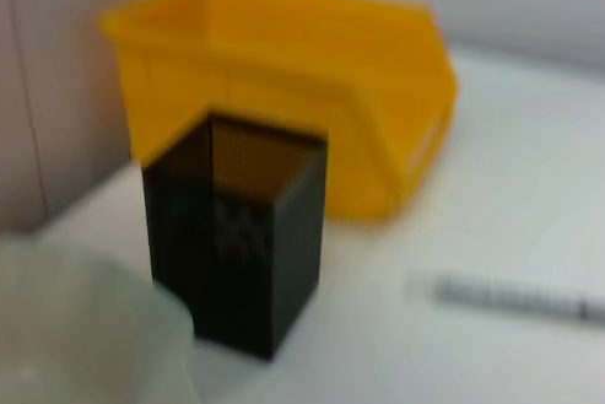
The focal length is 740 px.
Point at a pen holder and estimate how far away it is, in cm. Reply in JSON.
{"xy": [235, 193], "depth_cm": 34.2}
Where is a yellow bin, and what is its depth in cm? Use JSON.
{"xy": [352, 95], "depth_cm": 43.8}
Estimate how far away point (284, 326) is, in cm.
40.0
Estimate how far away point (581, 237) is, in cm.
50.1
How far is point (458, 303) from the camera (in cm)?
44.2
